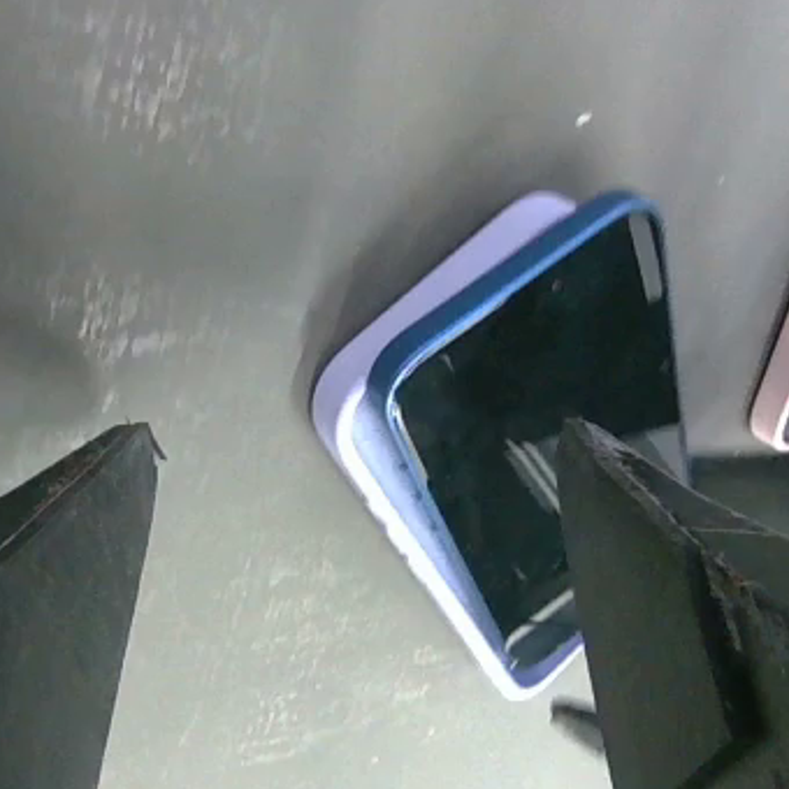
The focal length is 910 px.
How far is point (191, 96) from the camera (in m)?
0.143
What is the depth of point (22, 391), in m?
0.147
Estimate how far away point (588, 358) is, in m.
0.199
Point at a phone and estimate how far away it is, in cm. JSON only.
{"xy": [537, 328], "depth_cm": 18.5}
